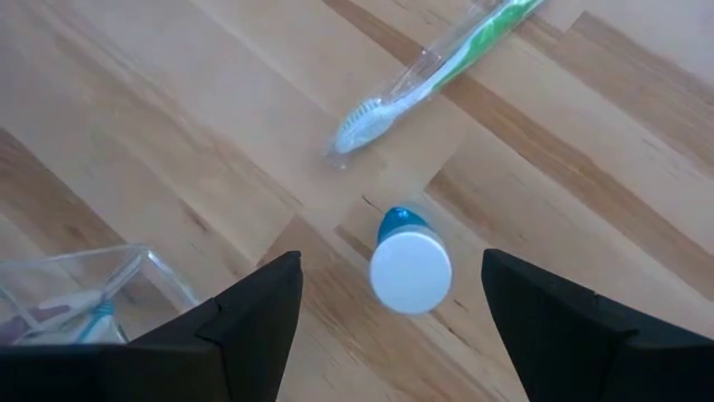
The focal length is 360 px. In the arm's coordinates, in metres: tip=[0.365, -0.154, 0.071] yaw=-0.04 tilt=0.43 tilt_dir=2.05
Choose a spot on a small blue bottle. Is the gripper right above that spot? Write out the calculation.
Small blue bottle: at (409, 266)
Spot straight below the gripper: (399, 262)
Gap right in the picture ≈ 0.005 m
Gap up in the picture ≈ 0.001 m
Picture right, in the arm's axes = (cos(yaw), sin(yaw)) = (cos(-0.04), sin(-0.04)) = (0.999, -0.040)
Picture up, in the arm's axes = (-sin(yaw), cos(yaw)) = (0.040, 0.999)
Move = gap right × picture right + gap up × picture up = 0.005 × (0.999, -0.040) + 0.001 × (0.040, 0.999) = (0.005, 0.001) m
Target = tip + move = (0.365, -0.154) + (0.005, 0.001) = (0.370, -0.153) m
Length of the move = √(0.005² + 0.001²) = 0.005 m
Lined up (within 0.02 m)? 0.005 < 0.02, so yes
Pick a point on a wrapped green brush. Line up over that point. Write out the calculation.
Wrapped green brush: at (437, 76)
Spot straight below the gripper: (399, 262)
Gap right in the picture ≈ 0.010 m
Gap up in the picture ≈ 0.078 m
Picture right, in the arm's axes = (cos(yaw), sin(yaw)) = (cos(-0.04), sin(-0.04)) = (0.999, -0.040)
Picture up, in the arm's axes = (-sin(yaw), cos(yaw)) = (0.040, 0.999)
Move = gap right × picture right + gap up × picture up = 0.010 × (0.999, -0.040) + 0.078 × (0.040, 0.999) = (0.013, 0.078) m
Target = tip + move = (0.365, -0.154) + (0.013, 0.078) = (0.378, -0.076) m
Length of the move = √(0.013² + 0.078²) = 0.079 m
Lined up before the move (within 0.02 m)? 0.079 ≥ 0.02, so no
